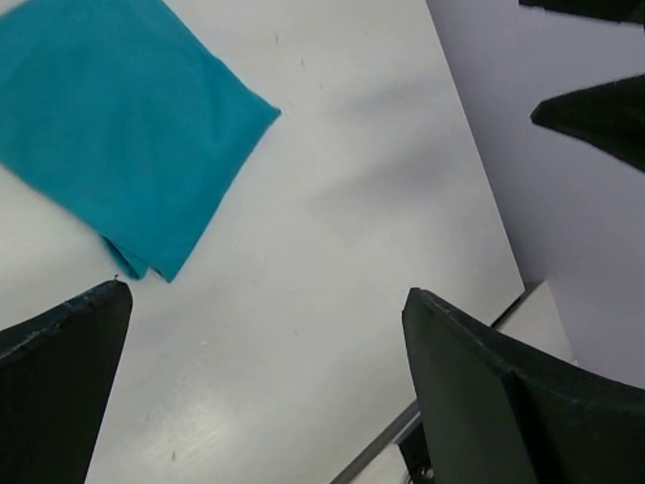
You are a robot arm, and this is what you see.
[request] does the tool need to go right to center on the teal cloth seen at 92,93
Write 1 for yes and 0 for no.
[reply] 0
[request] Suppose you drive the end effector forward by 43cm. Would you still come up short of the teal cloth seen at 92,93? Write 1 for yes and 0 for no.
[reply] 0
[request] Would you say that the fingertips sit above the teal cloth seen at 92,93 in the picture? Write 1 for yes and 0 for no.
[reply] 0
